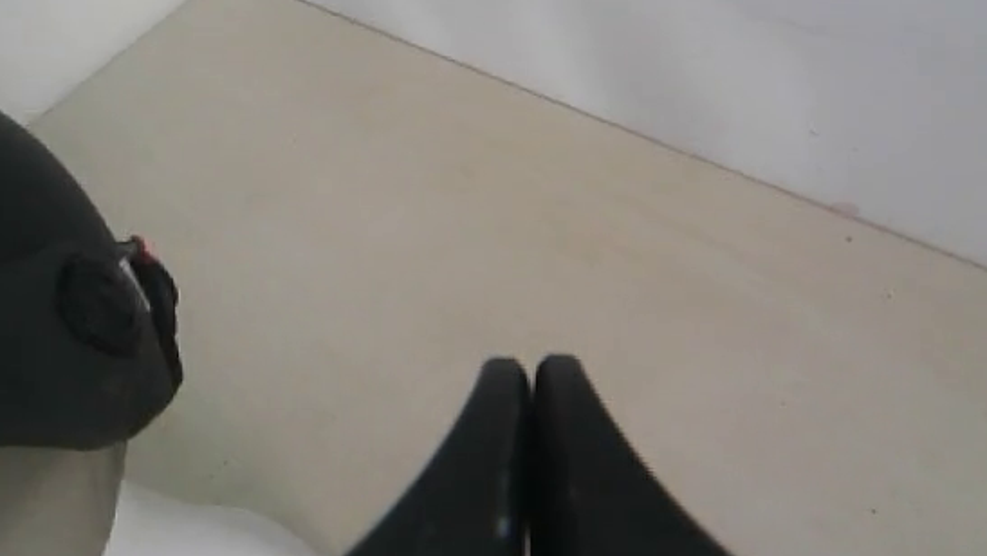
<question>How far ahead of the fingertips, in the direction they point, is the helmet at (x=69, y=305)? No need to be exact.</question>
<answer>0.14 meters</answer>
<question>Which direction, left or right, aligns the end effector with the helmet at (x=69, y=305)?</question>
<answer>left</answer>
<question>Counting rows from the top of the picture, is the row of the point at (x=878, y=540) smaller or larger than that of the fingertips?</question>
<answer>larger</answer>
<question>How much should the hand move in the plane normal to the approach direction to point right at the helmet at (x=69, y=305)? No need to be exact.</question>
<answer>left: 0.14 meters, then down: 0.06 meters</answer>
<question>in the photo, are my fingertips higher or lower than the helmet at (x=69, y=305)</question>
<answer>lower</answer>
